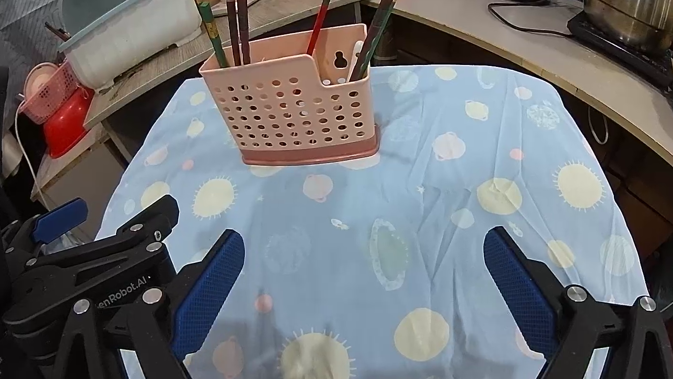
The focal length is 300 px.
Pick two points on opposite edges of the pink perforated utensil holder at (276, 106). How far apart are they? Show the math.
Real size ≈ 15.8 cm
Edge pixels: (281, 35), (298, 164)
Size in the image = √((298 − 281)² + (164 − 35)²) = 130 px
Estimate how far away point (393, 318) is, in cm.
22.4
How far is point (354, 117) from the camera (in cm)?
32.7
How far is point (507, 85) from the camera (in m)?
0.417
